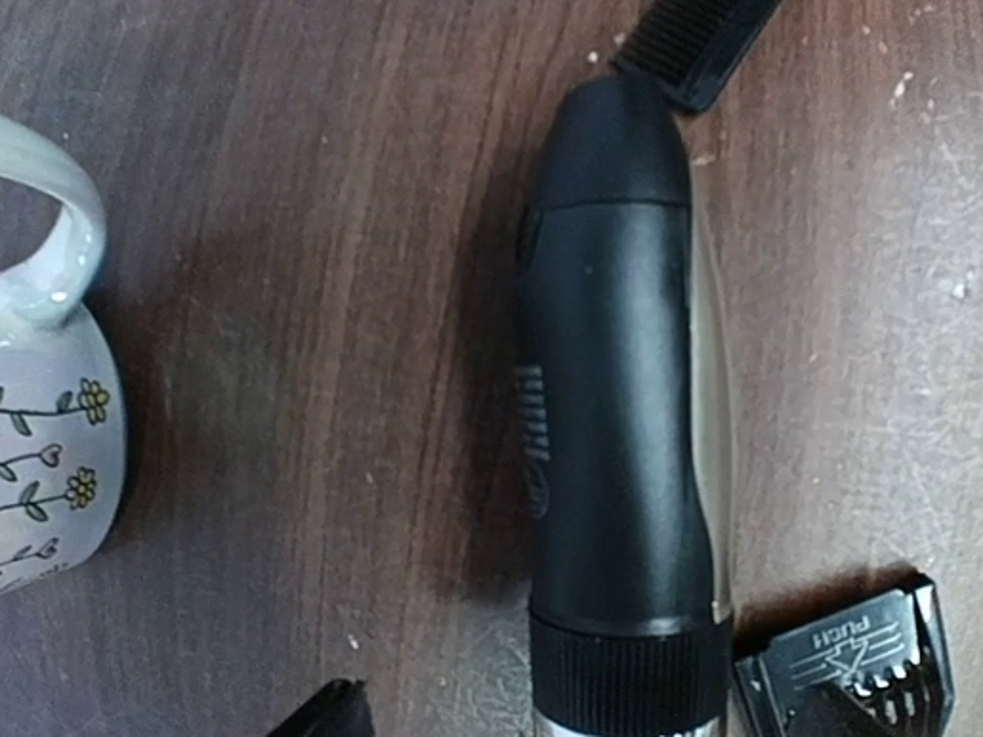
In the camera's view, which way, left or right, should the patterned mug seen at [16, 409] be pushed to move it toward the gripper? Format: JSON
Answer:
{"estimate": "right"}
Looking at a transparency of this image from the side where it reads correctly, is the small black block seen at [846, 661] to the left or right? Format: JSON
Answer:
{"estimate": "right"}
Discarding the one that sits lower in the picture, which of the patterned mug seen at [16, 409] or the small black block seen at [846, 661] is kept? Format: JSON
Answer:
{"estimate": "the patterned mug"}
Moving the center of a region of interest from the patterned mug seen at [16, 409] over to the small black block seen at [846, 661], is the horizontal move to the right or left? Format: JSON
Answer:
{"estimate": "right"}
